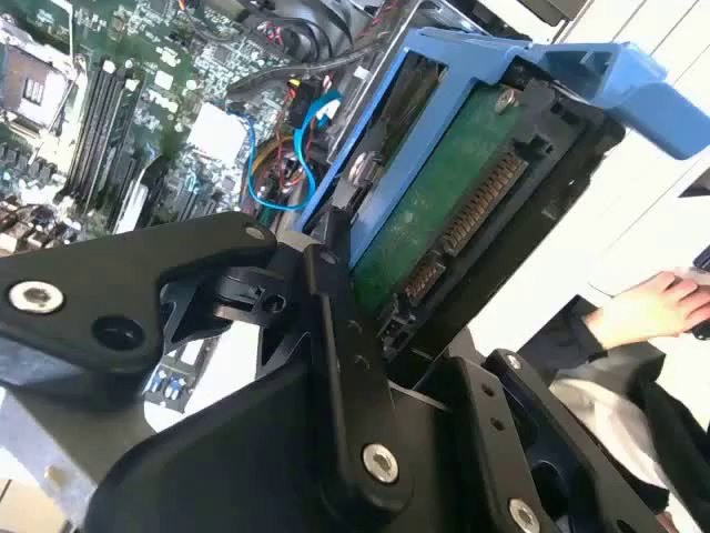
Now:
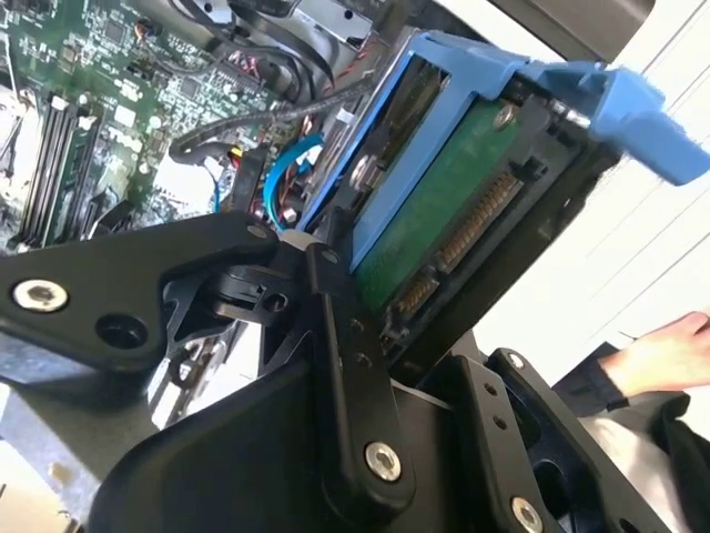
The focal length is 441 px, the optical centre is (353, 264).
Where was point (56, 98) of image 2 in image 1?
[107, 62]
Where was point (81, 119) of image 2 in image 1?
[128, 81]
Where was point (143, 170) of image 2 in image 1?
[178, 129]
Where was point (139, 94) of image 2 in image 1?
[177, 60]
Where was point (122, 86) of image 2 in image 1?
[163, 52]
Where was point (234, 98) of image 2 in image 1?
[261, 63]
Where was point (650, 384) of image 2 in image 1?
[627, 337]
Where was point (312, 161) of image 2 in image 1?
[330, 116]
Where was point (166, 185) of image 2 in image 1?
[198, 143]
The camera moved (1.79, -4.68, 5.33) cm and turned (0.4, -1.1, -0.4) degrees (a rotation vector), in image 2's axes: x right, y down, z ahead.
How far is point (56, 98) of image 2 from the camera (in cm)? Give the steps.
In image 1: (107, 62)
Lens distortion: small
Corrected for the turn = (107, 62) rotated by (-0.4, 1.1, 0.4) degrees = (120, 66)
Parallax in x = 120 - 56 = 64 px
Pixels from centre = 120 - 353 = -233 px
Depth = (focal length × move right - pixels from centre × move ahead) / parallax = (441 × 1.79 - (-233) × 5.33) / 64 = (789.39 - (-1241.89)) / 64 = 2031.28 / 64 = 31.7 cm
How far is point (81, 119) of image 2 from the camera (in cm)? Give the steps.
In image 1: (128, 81)
Lens distortion: small
Corrected for the turn = (128, 81) rotated by (-0.4, 1.1, 0.4) degrees = (140, 85)
Parallax in x = 140 - 81 = 59 px
Pixels from centre = 140 - 353 = -213 px
Depth = (focal length × move right - pixels from centre × move ahead) / parallax = (441 × 1.79 - (-213) × 5.33) / 59 = (789.39 - (-1135.29)) / 59 = 1924.68 / 59 = 32.6 cm
